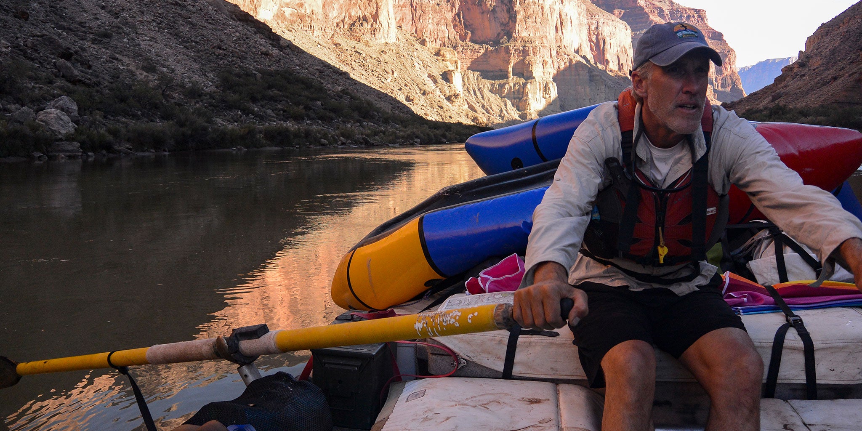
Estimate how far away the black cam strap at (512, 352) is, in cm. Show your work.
Opposite edges: (502, 378), (554, 331)
Physical size: about 27.7 cm
Size in the image = sqrt((554 - 502)^2 + (378 - 331)^2) = 70 px
Focal length: about 610 px
Depth = focal length * physical size / size in the image = 610 * 27.7 / 70 = 241.4 cm
